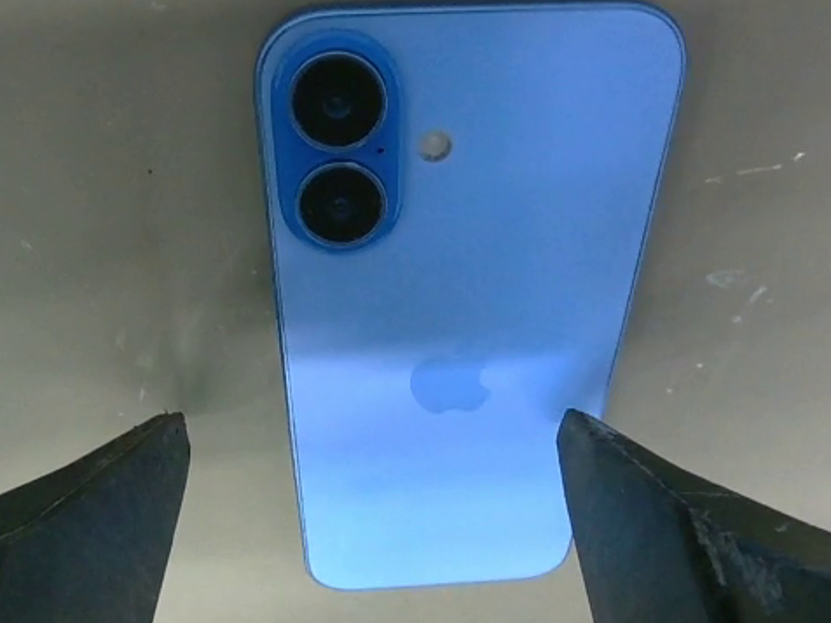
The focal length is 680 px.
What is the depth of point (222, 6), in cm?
10.6
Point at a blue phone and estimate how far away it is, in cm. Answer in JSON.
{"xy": [465, 154], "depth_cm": 11.9}
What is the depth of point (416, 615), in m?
0.206
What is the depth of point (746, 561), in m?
0.072
